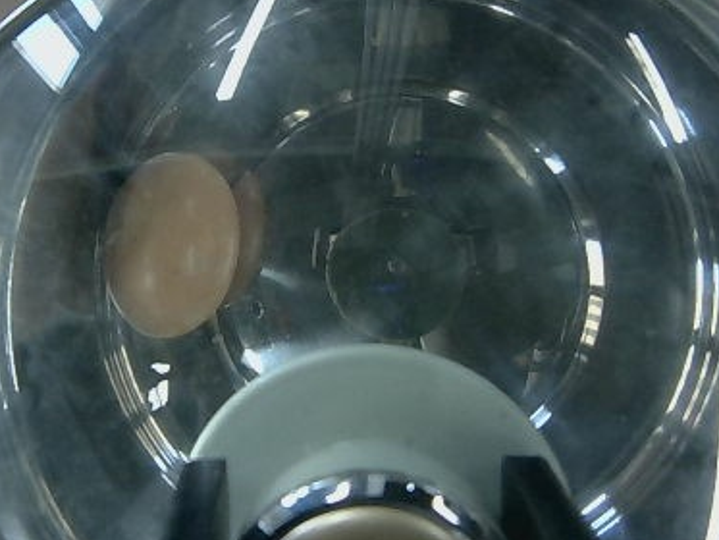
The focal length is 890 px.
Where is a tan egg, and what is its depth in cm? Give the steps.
Pixel: (172, 226)
Edges: (160, 337), (183, 155)
Apparent size = sqrt((183 - 160)^2 + (337 - 155)^2) = 183 px
Actual size: about 5.5 cm
Distance from the camera = focal length * actual size / apparent size = 890 * 5.5 / 183 = 26.7 cm
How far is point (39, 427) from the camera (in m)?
0.232
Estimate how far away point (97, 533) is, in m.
0.234
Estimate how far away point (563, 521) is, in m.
0.129
